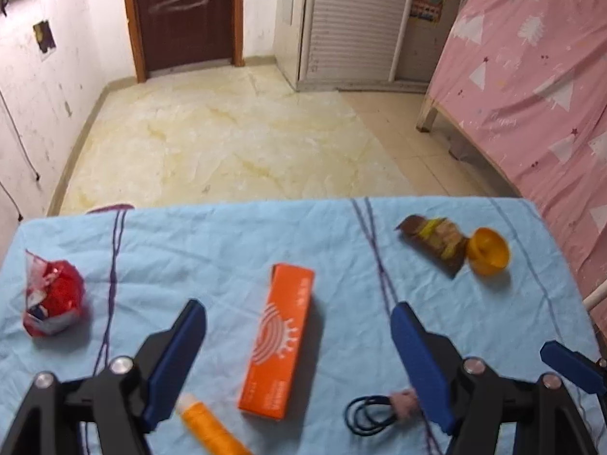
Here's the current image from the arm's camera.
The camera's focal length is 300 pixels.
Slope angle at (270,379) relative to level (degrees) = 0
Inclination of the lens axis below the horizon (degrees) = 51
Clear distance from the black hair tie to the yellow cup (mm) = 129
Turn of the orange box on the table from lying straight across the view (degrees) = 80
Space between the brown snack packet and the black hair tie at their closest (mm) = 114
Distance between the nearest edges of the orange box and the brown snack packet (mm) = 91
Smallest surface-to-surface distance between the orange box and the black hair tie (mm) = 34
